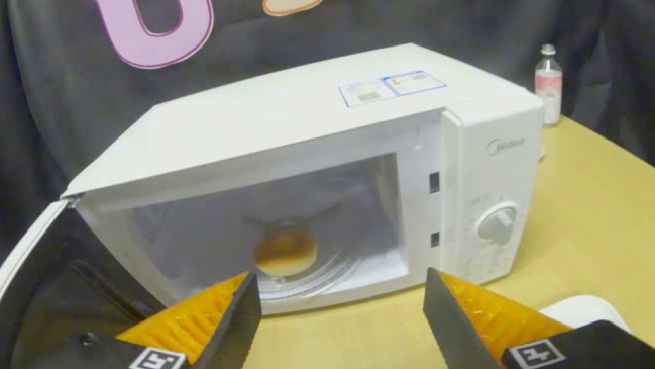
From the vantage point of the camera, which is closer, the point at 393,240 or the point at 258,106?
the point at 258,106

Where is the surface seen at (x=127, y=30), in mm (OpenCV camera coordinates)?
(-409, -332, 483)

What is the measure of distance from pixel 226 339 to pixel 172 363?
1.17 inches

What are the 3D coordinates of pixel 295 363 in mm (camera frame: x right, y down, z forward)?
(-36, 226, 304)

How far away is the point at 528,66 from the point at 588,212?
0.476m

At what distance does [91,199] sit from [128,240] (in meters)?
0.070

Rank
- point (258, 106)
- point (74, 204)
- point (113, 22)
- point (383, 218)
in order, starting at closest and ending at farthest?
point (74, 204)
point (258, 106)
point (383, 218)
point (113, 22)

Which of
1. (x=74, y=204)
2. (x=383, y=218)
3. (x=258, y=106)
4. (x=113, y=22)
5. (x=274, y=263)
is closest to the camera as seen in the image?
(x=74, y=204)

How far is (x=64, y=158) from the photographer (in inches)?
23.80

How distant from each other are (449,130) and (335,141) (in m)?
0.084

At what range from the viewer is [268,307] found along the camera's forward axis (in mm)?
344

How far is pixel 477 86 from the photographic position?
0.795ft

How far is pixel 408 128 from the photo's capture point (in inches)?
8.91

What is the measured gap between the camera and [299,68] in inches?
16.47

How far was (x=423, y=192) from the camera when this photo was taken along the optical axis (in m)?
0.266

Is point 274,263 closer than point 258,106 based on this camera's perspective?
No

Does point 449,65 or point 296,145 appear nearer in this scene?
point 296,145

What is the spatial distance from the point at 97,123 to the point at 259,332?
60.4 cm

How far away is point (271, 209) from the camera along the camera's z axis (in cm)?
46.9

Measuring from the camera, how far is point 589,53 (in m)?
0.617

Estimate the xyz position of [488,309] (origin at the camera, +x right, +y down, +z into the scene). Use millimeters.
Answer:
(60, 56, 102)

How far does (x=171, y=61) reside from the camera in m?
0.548

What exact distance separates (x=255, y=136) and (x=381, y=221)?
0.751 ft
